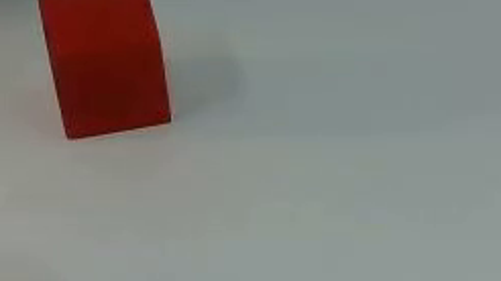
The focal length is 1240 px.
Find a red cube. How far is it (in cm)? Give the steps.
Position in the image: (100, 27)
Opposite edges: (51, 67), (159, 47)
Size in pixels = sqrt((159 - 51)^2 + (67 - 47)^2) = 110 px
Physical size: about 4.7 cm
Distance from the camera = focal length * physical size / size in pixels = 1240 * 4.7 / 110 = 53.0 cm
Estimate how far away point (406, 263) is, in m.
0.510
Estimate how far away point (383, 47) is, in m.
0.600
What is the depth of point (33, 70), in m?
0.600
